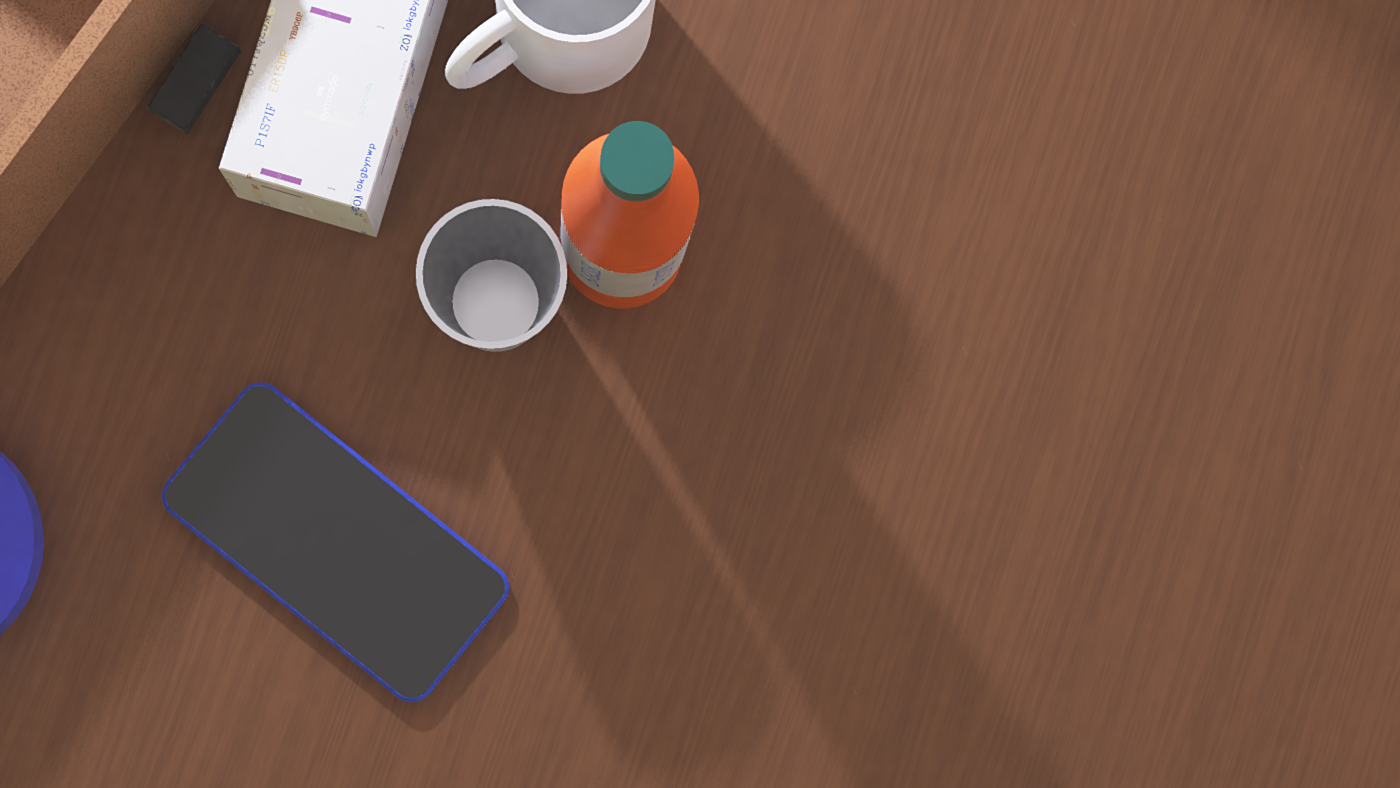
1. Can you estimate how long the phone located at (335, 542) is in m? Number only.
0.16
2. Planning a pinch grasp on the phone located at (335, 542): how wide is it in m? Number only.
0.08
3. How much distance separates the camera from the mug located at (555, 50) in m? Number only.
1.23
